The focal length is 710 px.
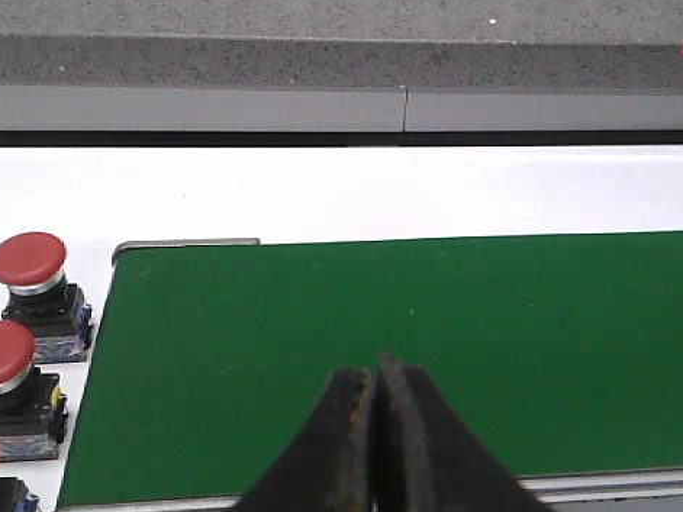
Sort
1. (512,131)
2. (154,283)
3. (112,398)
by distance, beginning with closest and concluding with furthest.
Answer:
(112,398), (154,283), (512,131)

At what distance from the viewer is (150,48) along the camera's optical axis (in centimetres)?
51.8

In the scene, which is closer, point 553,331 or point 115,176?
point 553,331

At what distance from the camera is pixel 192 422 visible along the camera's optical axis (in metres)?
0.32

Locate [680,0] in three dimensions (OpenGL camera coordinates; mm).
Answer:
(277, 208, -573)

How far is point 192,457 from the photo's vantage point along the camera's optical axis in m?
0.31

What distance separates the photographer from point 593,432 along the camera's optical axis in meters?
0.32

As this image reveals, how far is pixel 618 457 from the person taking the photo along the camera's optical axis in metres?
0.31

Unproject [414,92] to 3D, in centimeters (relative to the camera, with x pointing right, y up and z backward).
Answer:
(5.7, 12.8, -55.4)

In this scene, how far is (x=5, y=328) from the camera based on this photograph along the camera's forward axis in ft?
1.14

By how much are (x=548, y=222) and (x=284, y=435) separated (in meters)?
0.28

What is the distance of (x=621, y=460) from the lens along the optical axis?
0.31 meters

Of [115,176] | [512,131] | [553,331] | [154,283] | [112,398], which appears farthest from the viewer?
[512,131]

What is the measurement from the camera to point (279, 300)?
0.37m

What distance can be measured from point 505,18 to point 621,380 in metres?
0.32

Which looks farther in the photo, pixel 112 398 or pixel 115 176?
pixel 115 176

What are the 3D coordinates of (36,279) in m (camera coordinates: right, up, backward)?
(-0.156, -0.012, -0.375)

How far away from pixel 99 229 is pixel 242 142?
5.50 inches

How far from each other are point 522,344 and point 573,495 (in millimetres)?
75

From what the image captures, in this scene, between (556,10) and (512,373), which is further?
(556,10)

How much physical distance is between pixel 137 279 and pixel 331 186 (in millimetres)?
205

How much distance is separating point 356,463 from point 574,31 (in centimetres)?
51.7

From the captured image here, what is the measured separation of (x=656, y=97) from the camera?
56.6cm
